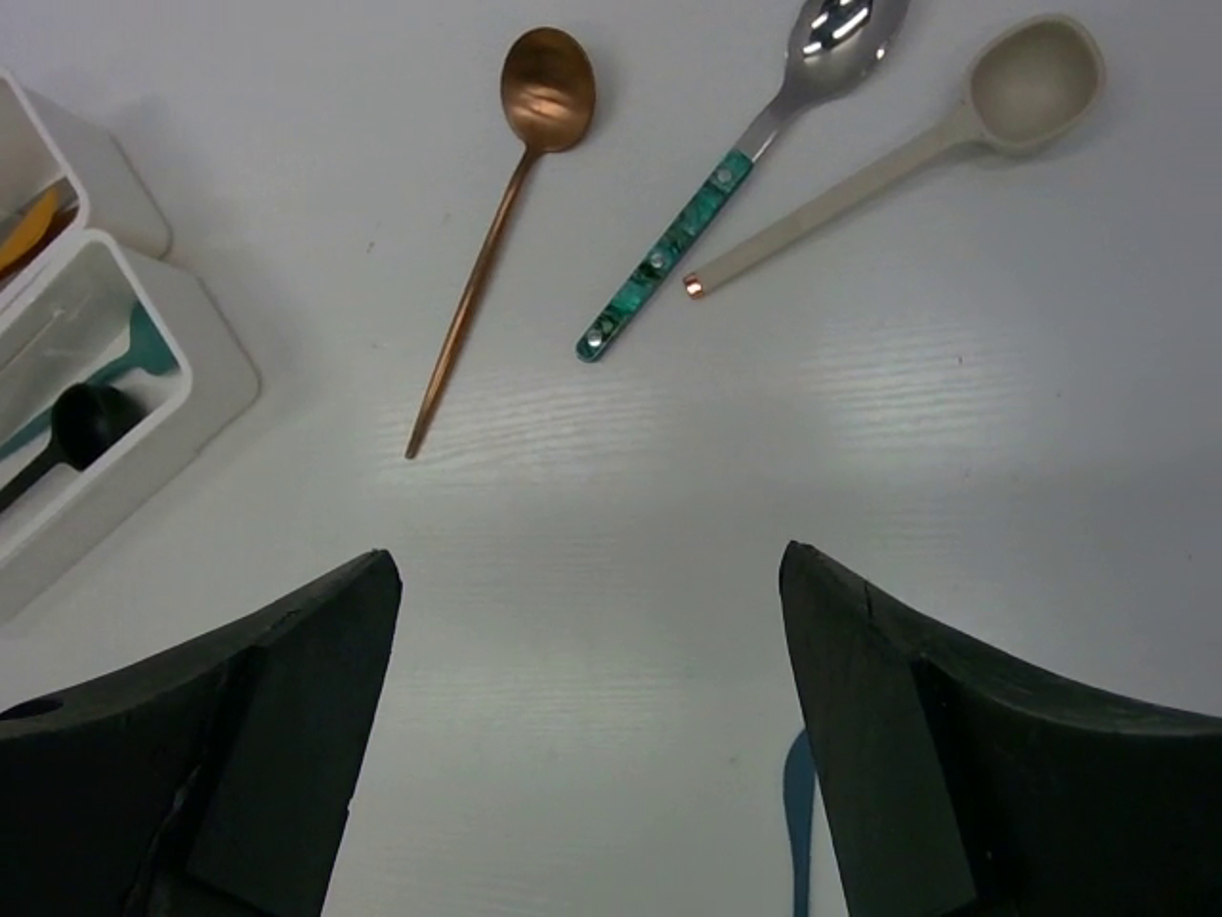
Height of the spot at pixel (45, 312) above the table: 50 mm
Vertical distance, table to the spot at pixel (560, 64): 22 mm
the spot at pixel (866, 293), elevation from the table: 0 mm
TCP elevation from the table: 206 mm
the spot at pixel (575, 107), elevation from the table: 16 mm
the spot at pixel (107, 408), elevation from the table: 31 mm
